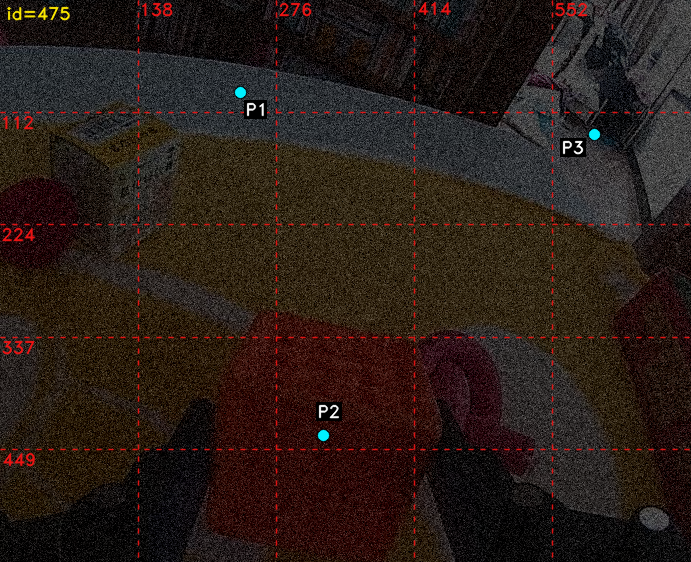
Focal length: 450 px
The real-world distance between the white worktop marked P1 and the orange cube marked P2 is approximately 33.1cm.
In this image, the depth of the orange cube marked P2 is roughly 9.7cm.
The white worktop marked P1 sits 35.1cm from the camera.
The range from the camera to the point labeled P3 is 377.1cm.
